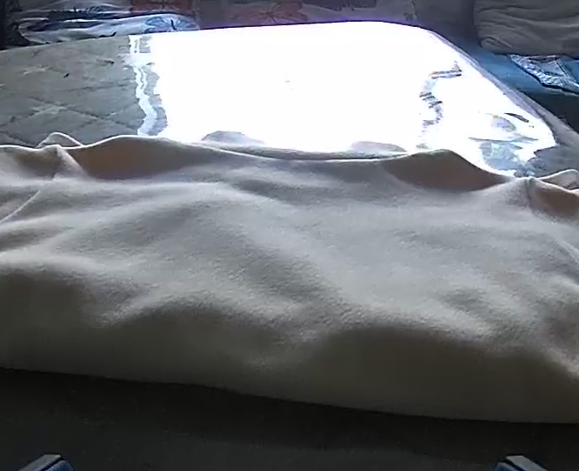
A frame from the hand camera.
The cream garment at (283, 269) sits 8.4 inches from the camera.
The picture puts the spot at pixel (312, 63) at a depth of 21.2 inches.
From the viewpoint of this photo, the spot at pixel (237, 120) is 16.4 inches away.
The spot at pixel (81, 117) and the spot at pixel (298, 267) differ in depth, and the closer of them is the spot at pixel (298, 267).
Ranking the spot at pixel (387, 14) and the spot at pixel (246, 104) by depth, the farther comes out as the spot at pixel (387, 14).
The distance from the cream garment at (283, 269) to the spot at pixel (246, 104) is 10.1 inches.
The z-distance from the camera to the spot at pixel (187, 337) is 7.4 inches.
